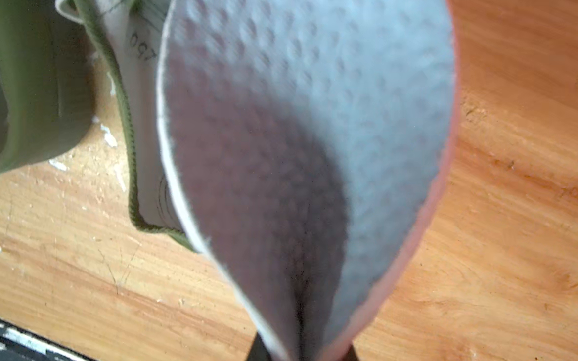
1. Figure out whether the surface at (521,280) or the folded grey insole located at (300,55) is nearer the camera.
the folded grey insole located at (300,55)
